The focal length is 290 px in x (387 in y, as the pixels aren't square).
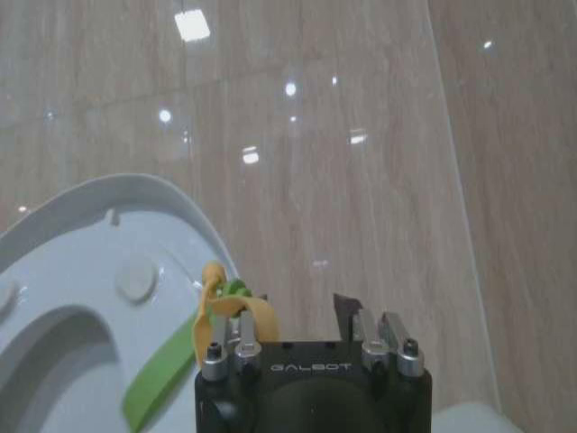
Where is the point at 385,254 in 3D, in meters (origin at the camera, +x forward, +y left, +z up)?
(0.504, -0.168, -0.045)

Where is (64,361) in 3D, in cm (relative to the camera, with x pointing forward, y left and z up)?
(25.6, 19.8, -9.4)

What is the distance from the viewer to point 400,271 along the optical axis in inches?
19.55

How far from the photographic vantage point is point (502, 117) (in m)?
0.470

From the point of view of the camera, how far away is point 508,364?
1.474 ft

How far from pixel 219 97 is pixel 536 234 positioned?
1.877 ft

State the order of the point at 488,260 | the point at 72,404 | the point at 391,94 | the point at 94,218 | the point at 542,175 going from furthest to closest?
1. the point at 391,94
2. the point at 488,260
3. the point at 542,175
4. the point at 94,218
5. the point at 72,404

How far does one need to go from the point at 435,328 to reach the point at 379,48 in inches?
16.21

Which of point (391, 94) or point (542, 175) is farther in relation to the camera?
point (391, 94)

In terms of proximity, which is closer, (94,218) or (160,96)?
(94,218)

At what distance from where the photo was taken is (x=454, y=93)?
1.787 feet

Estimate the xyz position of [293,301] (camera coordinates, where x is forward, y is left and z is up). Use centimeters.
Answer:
(50.3, -0.8, -10.5)

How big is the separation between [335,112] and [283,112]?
10.2 centimetres

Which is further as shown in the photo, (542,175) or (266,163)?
(266,163)

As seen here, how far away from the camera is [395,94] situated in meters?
0.562

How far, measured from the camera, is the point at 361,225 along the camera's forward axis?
518mm

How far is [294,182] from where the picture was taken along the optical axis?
0.544 meters

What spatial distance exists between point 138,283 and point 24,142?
57.6 centimetres

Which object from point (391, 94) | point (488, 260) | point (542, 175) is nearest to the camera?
point (542, 175)

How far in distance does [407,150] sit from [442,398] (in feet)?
1.049

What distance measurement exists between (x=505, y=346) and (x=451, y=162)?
0.244 m

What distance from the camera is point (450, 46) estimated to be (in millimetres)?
562

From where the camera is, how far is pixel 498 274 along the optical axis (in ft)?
1.553
